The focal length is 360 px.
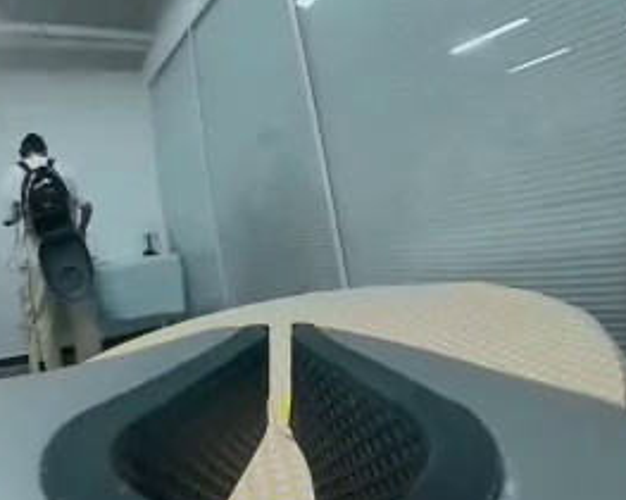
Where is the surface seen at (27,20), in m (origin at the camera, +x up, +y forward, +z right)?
(1.866, 2.127, -2.506)

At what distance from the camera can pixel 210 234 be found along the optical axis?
2275 mm

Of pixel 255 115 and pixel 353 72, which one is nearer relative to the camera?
pixel 353 72

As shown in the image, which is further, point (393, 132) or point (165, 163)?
point (165, 163)

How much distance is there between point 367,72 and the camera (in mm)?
1093

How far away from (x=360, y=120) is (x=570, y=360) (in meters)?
0.948

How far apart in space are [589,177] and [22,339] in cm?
362.8

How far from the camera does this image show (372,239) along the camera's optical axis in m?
1.253

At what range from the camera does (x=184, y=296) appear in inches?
111.81

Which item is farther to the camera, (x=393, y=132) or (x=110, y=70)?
(x=110, y=70)

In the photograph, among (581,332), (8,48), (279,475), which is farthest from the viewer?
(8,48)

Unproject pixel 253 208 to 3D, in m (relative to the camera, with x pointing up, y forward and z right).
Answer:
(0.204, 1.802, -0.300)

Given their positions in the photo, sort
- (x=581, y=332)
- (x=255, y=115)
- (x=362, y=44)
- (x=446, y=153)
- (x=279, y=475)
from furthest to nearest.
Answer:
(x=255, y=115) → (x=362, y=44) → (x=446, y=153) → (x=581, y=332) → (x=279, y=475)

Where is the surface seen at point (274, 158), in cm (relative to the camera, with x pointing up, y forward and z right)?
(40.8, 157.8, -17.0)

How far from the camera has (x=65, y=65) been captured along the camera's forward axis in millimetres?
2493

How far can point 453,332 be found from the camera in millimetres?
652

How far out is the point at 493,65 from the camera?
2.606ft

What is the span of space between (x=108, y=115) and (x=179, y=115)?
97.8cm

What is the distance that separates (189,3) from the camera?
194.7cm

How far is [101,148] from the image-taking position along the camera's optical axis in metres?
2.773

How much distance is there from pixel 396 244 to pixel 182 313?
2223mm

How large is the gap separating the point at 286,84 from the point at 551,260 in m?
1.160

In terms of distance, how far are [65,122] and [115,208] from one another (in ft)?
2.923
